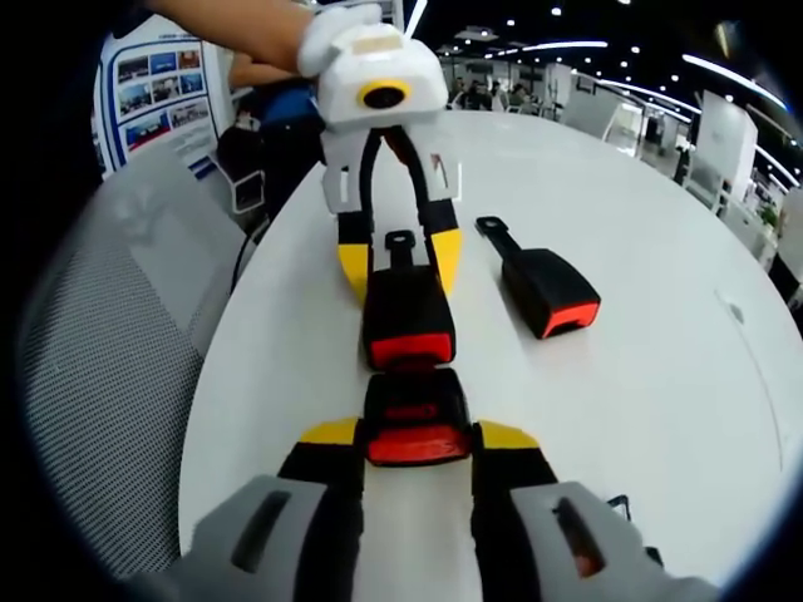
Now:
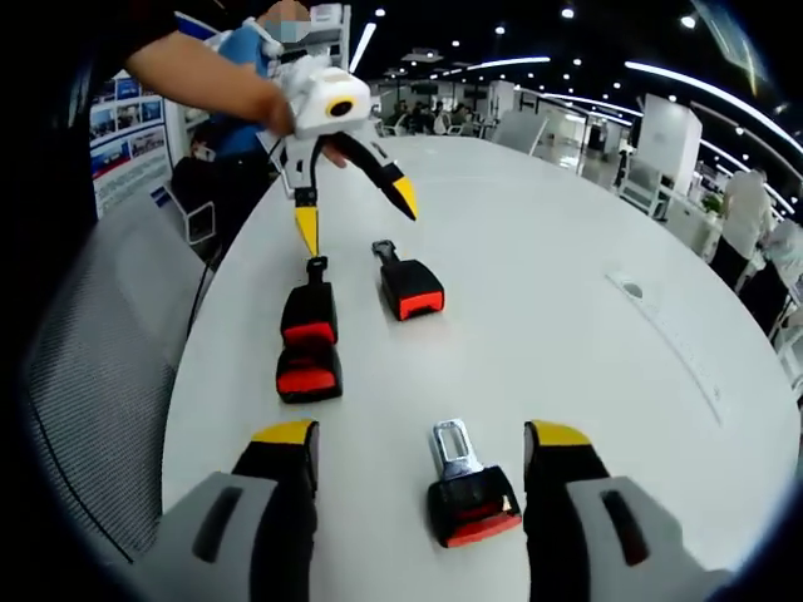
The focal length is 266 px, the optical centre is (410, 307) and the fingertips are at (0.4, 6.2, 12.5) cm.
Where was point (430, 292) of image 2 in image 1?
[586, 304]
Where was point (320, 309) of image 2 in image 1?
[425, 309]
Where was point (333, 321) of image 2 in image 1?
[452, 330]
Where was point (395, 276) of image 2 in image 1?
[533, 273]
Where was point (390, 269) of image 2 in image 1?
[519, 260]
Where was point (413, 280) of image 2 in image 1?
[560, 283]
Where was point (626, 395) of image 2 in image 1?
out of view
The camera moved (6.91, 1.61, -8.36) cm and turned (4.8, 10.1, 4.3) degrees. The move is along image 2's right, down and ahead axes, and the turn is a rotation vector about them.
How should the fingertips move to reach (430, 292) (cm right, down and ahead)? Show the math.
Match in image 1: (586, 304)
Lens distortion: too large to triangulate
Depth ≈ 24.9 cm
Right of the camera = (x - centre x) * depth / focal length = (430 - 410) * 24.9 / 266 = 1.9 cm
Down from the camera = (y - centre y) * depth / focal length = (292 - 307) * 24.9 / 266 = -1.4 cm
From the fingertips = (right, down, depth) - fingertips = (1.9, -1.4, 24.9) - (0.4, 6.2, 12.5) = (1.5, -7.6, 12.4) cm
If I closed now, would that point be between the fingertips? no
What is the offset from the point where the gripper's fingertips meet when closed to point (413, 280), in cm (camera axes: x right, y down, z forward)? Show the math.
Match in image 1: (560, 283)
Lens distortion: too large to triangulate
Depth ≈ 25.9 cm
Right of the camera = (x - centre x) * depth / focal length = (413 - 410) * 25.9 / 266 = 0.3 cm
Down from the camera = (y - centre y) * depth / focal length = (280 - 307) * 25.9 / 266 = -2.6 cm
From the fingertips = (right, down, depth) - fingertips = (0.3, -2.6, 25.9) - (0.4, 6.2, 12.5) = (-0.1, -8.8, 13.4) cm
If I closed now, would that point be between the fingertips? no
